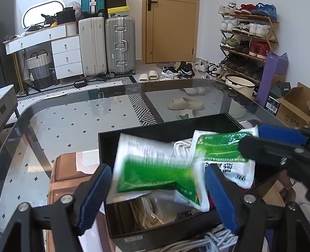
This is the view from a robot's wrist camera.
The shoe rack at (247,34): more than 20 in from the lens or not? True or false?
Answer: True
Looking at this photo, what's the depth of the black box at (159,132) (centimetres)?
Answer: 19.9
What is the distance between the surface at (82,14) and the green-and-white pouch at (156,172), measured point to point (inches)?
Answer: 79.7
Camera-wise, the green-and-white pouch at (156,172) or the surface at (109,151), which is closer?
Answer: green-and-white pouch at (156,172)
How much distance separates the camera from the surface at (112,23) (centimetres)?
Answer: 152.0
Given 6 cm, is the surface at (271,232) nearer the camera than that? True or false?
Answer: False
